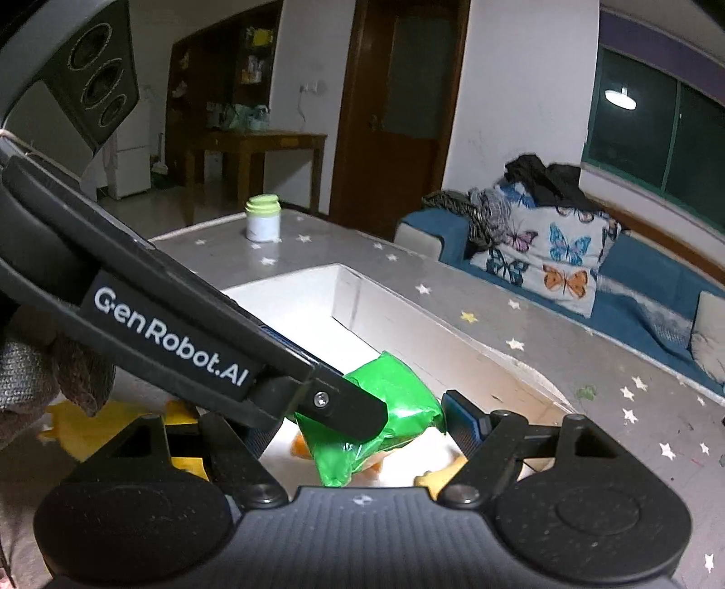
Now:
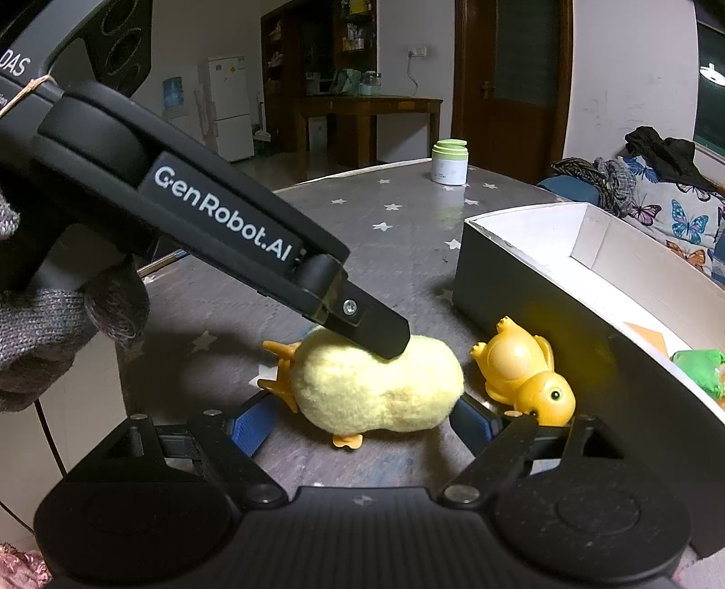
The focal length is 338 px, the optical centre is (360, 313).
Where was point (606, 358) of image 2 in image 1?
hidden
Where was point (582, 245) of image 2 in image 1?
[340, 306]
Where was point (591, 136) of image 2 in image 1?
[473, 166]
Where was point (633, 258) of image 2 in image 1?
[384, 318]
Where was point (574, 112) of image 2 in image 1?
[455, 144]
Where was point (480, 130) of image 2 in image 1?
[365, 163]
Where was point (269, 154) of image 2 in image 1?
[165, 187]
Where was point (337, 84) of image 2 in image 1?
[226, 120]
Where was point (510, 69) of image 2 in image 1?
[397, 103]
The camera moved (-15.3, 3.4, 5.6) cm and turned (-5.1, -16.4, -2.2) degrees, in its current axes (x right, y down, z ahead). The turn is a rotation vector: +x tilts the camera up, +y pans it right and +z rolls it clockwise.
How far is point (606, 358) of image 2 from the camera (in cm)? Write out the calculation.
Same point in image 1: hidden, so can't triangulate
Estimated depth ≈ 13.7 cm
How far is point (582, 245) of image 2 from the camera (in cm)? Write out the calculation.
Same point in image 1: (340, 306)
Lens distortion: too large to triangulate
Estimated depth ≈ 29.7 cm
